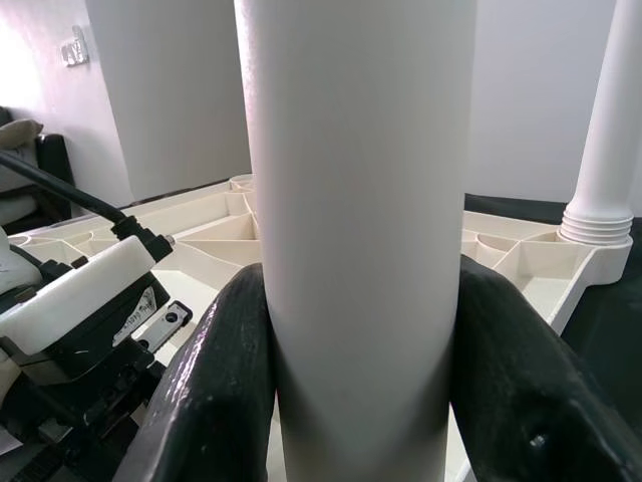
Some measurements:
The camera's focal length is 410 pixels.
Tell me if the point at (293, 177) is beyond 0.14 m from the camera. (yes/no)
no
The point at (41, 412) or the point at (454, 396): which one is farther away from the camera?
point at (41, 412)
Checking: how far is the point at (143, 117) from my camera right now? I need it in m. Number only.
0.872
